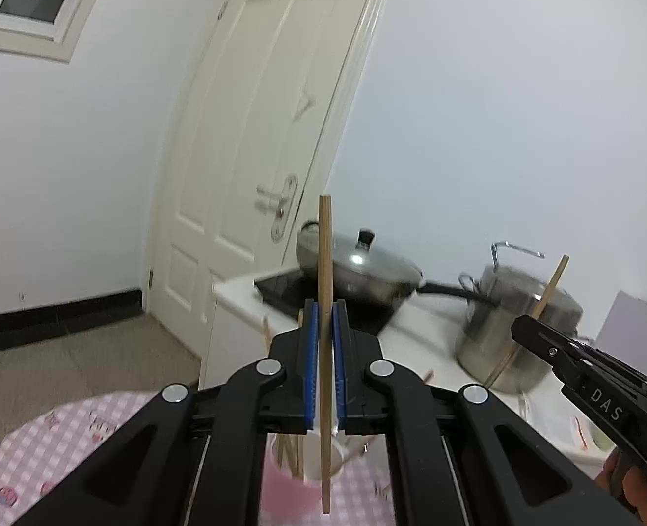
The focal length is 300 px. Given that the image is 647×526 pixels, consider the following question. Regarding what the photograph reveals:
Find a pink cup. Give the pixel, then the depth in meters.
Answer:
[284, 490], 0.237 meters

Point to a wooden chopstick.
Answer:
(324, 250)

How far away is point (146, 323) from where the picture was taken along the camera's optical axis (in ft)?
4.975

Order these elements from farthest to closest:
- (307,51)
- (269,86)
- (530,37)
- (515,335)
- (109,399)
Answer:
(269,86), (307,51), (530,37), (109,399), (515,335)

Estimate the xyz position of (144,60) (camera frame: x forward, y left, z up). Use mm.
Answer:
(1024, 873, 942)

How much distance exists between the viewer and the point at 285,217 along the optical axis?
1092mm

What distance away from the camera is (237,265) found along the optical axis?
1235 millimetres

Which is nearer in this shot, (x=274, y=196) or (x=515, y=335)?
(x=515, y=335)

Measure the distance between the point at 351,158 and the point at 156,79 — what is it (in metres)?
1.101

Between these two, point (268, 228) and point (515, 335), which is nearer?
point (515, 335)

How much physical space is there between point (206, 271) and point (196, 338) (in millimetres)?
384

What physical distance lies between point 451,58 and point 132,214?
1.627 metres

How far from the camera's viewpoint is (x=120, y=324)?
1.398 metres

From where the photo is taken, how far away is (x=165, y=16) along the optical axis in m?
0.966

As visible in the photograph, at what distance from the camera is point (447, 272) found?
86.9 cm

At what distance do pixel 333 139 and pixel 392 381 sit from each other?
999 mm

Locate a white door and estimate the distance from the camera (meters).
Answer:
(264, 127), 1.092 meters

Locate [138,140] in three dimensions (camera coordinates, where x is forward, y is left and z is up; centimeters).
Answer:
(123.1, 93.5, 59.0)

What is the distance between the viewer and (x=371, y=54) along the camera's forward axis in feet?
2.833

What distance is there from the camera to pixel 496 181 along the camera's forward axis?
2.517 feet

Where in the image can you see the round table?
[29,461]
